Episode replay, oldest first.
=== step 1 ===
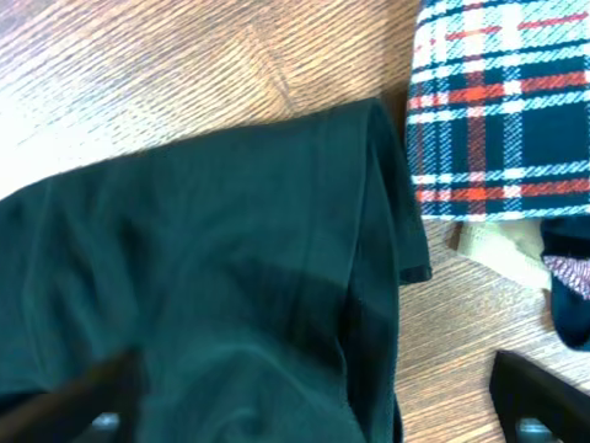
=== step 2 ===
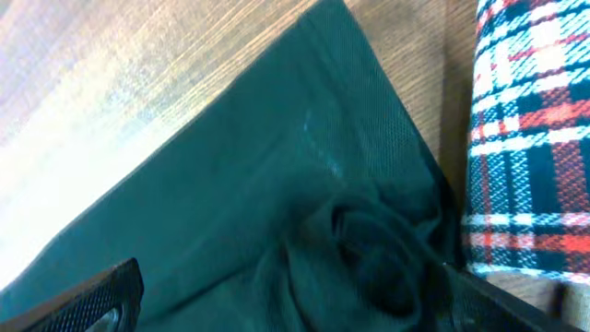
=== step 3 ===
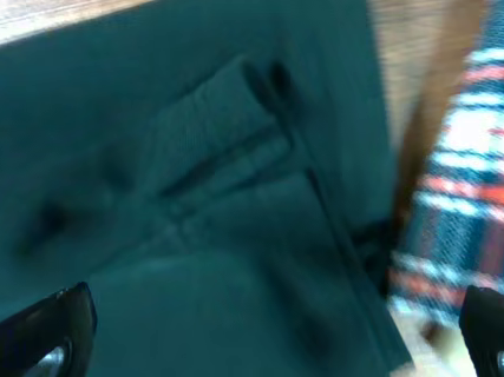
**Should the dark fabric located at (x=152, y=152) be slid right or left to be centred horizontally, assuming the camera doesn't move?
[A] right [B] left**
[A] right

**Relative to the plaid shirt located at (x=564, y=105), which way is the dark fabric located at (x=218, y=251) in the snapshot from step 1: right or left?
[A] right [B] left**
[B] left

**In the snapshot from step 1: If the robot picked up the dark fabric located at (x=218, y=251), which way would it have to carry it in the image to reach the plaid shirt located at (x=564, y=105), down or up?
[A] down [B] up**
[B] up

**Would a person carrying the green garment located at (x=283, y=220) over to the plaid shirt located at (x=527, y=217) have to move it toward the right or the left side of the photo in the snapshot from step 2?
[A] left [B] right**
[B] right

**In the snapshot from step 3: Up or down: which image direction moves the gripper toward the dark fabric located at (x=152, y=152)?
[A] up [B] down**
[A] up

